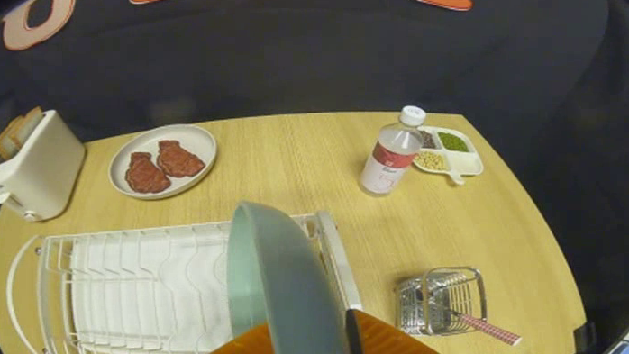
[request] I'd like the distance from the camera to the pale wood-grain bench seen at x=307, y=167.
[a] 492mm
[b] 251mm
[reply] a
[request] please estimate depth for the surface at x=391, y=68
[a] 1198mm
[b] 583mm
[c] 2459mm
[d] 5050mm
[reply] b
[request] Distance from camera to the surface at x=409, y=312: does it exceed 600mm?
[a] Yes
[b] No
[reply] b
